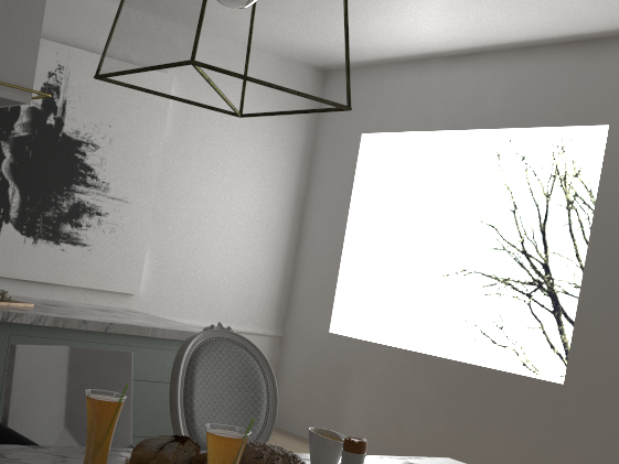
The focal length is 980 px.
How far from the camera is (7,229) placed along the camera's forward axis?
5.21 m

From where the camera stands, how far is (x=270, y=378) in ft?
9.17

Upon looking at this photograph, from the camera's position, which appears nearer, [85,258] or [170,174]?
[85,258]

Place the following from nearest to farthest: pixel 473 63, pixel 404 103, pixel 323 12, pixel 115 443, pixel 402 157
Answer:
pixel 115 443, pixel 323 12, pixel 473 63, pixel 404 103, pixel 402 157

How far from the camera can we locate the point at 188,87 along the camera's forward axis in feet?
19.5

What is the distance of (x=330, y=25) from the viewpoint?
5456 millimetres

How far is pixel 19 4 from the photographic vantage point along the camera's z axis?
11.8ft

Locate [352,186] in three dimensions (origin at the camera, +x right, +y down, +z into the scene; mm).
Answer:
(264, -279, 6218)

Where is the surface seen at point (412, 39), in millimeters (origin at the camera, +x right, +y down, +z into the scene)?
(548, -1043, 5500)

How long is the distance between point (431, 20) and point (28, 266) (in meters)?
2.50

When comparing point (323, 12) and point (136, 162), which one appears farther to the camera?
point (136, 162)

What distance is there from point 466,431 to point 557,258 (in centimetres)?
107

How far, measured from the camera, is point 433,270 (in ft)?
20.2

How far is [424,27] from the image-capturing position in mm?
5227

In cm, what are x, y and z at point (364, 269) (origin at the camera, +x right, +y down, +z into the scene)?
(35, 24, 632)

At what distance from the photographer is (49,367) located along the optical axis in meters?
2.26

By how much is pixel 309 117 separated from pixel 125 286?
1.74 metres

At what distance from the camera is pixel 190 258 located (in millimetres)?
6019

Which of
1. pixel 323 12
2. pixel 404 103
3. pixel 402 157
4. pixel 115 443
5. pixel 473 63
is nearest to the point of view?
pixel 115 443

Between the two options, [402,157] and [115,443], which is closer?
[115,443]

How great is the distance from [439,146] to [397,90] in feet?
1.58

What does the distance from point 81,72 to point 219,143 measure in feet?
3.38

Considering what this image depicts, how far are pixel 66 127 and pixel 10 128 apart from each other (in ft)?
1.09
